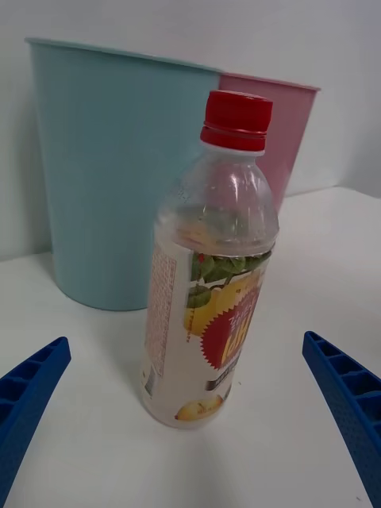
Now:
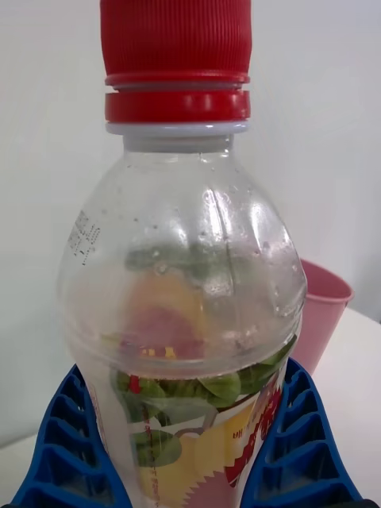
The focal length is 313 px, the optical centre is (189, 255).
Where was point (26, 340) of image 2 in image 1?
out of view
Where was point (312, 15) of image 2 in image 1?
out of view
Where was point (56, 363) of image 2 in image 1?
out of view
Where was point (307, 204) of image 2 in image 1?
[279, 19]
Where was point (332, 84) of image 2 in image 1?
out of view
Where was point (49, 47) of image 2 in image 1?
out of view
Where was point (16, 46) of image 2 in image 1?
out of view
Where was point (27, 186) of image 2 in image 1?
out of view
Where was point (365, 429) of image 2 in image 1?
[348, 266]
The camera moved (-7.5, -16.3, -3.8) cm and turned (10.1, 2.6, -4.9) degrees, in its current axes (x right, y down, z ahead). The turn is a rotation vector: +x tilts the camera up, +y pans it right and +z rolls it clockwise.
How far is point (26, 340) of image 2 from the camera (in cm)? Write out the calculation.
Match in image 1: out of view, so can't triangulate
Estimated depth ≈ 31.3 cm
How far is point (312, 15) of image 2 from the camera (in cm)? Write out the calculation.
Match in image 1: out of view, so can't triangulate
Estimated depth ≈ 38.8 cm
